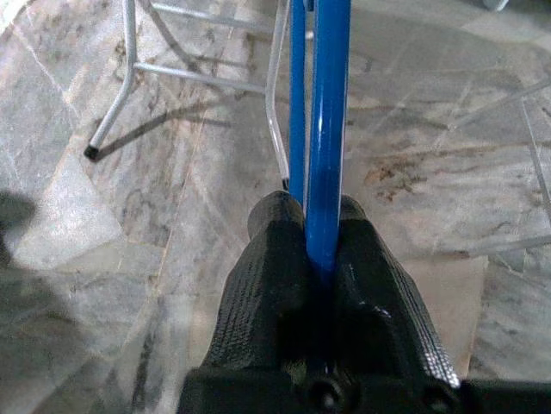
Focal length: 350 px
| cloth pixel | no cloth visible |
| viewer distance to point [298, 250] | 6.3 cm |
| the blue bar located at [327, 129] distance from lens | 6.4 cm |
